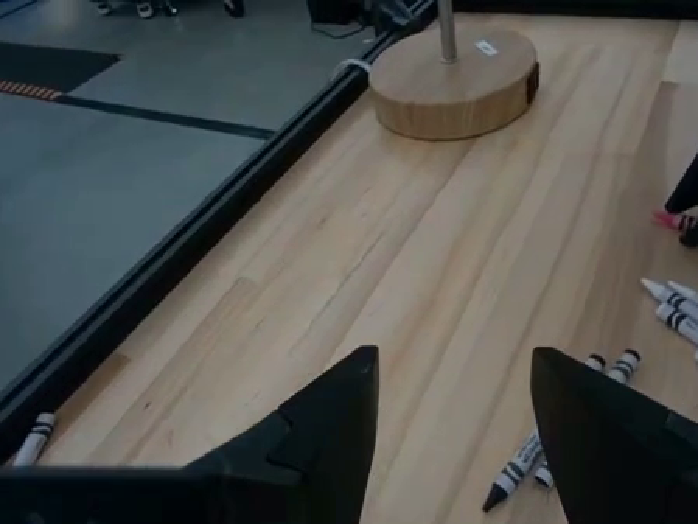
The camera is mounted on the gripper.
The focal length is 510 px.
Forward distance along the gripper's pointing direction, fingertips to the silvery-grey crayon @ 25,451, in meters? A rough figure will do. 0.11
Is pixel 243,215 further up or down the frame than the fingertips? up
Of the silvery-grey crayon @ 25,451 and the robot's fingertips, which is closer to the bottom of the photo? the silvery-grey crayon @ 25,451
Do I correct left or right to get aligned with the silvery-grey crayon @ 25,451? left
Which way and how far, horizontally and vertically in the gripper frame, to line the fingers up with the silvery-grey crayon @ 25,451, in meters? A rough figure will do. left: 0.21, down: 0.11
